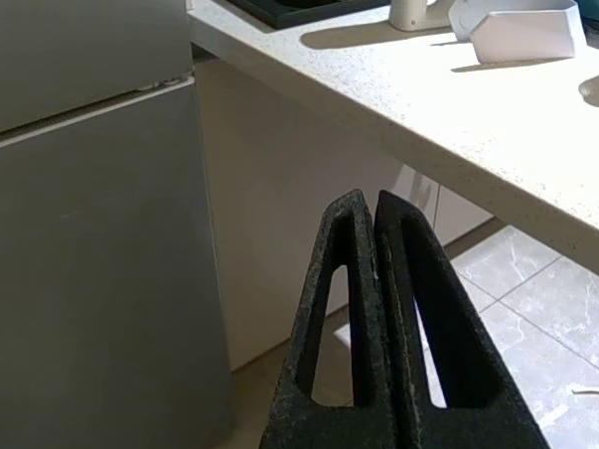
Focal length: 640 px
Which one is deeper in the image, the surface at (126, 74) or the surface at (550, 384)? surface at (550, 384)
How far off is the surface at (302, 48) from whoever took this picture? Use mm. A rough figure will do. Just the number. 784
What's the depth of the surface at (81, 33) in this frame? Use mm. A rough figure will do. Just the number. 724
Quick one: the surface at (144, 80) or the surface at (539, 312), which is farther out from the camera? surface at (539, 312)
